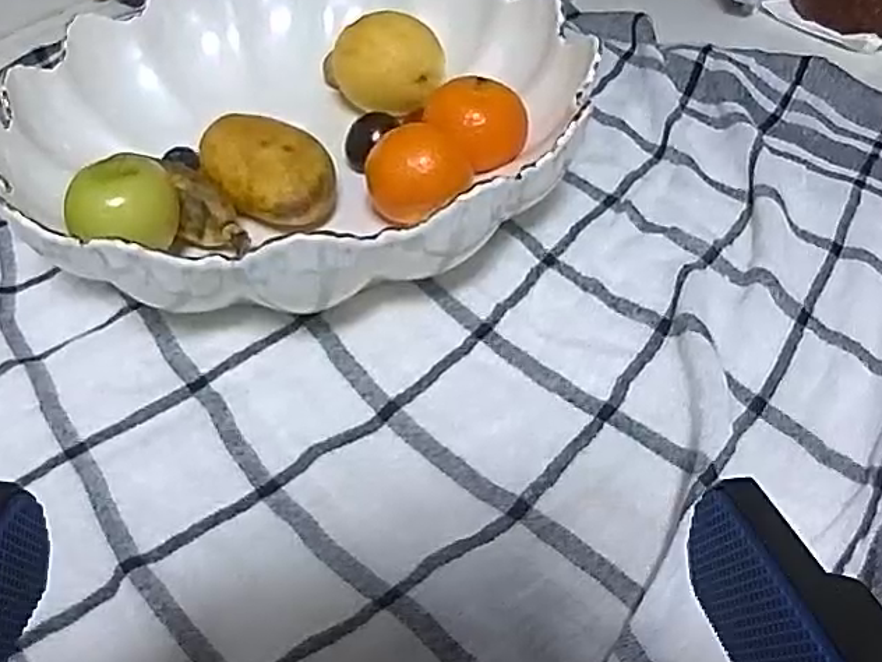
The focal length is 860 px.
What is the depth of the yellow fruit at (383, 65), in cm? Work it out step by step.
Real span ≈ 5.5 cm
Opposite edges: (351, 102), (423, 22)
Span in pixels = √((423 - 351)² + (102 - 22)²) = 108 px
Distance = focal length × real span / span in pixels = 860 × 5.5 / 108 = 43.8 cm
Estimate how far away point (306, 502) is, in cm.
28.1
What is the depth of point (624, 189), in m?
0.40
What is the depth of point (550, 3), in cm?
41.5
